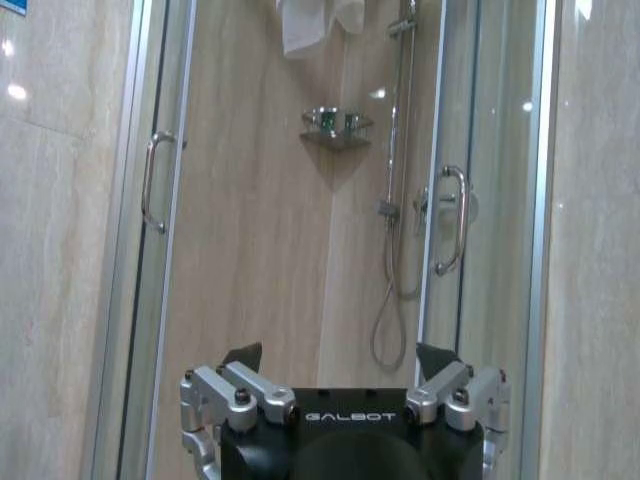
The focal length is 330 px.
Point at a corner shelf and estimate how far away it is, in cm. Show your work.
Pixel: (337, 126)
Endpoints: (304, 122), (366, 134)
Span in pixels = √((366 - 304)² + (134 - 122)²) = 63 px
Physical span ≈ 27.4 cm
Distance from the camera = focal length × physical span / span in pixels = 330 × 27.4 / 63 = 143.5 cm
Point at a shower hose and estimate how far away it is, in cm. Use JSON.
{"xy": [390, 289], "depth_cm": 121.5}
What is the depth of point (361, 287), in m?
1.329
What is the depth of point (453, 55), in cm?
62.3
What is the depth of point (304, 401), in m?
0.144
